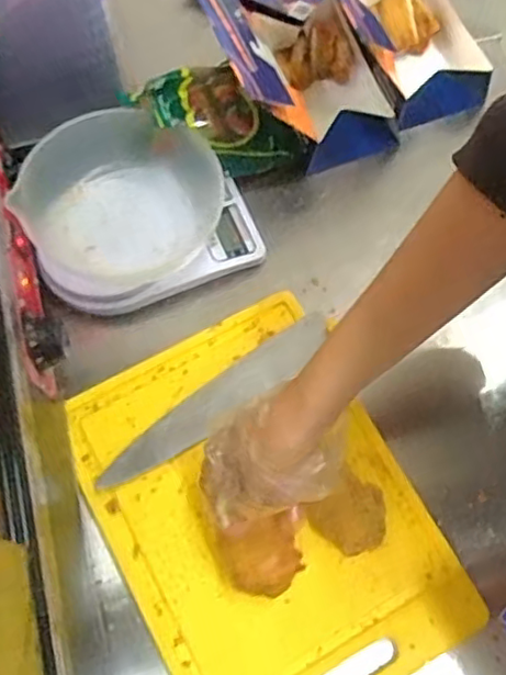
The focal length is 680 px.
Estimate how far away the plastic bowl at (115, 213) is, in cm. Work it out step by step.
Endpoints: (5, 202), (223, 202)
True size ~ 20.3 cm
Size in pixels = 223 - 5 = 218 px
Distance = focal length * true size / size in pixels = 680 * 20.3 / 218 = 63.3 cm
